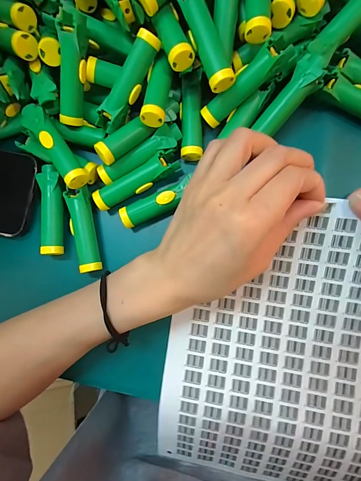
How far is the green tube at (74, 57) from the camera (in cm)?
23.1
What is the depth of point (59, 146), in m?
0.229
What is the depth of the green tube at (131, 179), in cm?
24.6
